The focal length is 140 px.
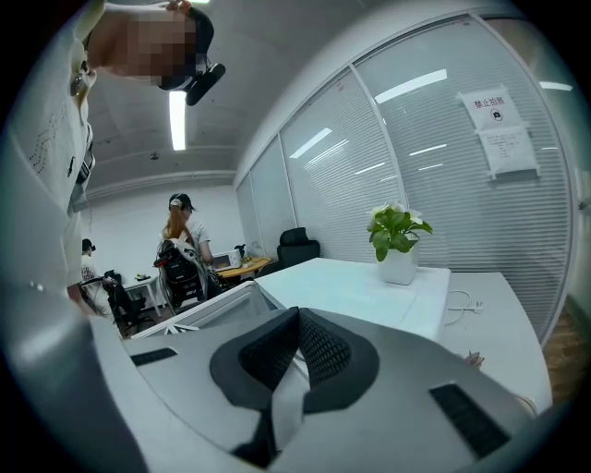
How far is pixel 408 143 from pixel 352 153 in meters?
0.422

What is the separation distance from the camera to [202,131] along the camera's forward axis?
2.387 meters

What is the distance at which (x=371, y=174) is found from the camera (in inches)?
34.62

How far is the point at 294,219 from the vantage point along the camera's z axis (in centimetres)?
171.5

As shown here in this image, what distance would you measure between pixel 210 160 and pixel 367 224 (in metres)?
4.054

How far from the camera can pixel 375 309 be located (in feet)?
0.562

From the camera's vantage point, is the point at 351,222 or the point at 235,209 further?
the point at 235,209

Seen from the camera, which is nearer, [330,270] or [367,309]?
[367,309]

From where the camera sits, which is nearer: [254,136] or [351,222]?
[351,222]

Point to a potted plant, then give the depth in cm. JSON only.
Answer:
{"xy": [398, 230], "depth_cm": 19.1}

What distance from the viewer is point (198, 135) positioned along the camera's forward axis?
2433 millimetres

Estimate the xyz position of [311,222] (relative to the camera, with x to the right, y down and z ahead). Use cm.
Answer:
(16.6, -17.4, 148.0)

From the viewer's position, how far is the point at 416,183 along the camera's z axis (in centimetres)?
66.6

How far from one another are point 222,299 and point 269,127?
2.276 metres

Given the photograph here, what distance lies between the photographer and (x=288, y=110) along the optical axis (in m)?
1.351

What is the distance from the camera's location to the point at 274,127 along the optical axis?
1.615m

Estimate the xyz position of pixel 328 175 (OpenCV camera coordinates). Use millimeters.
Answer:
(290, -574, 1182)

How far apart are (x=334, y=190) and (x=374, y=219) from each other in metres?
1.033
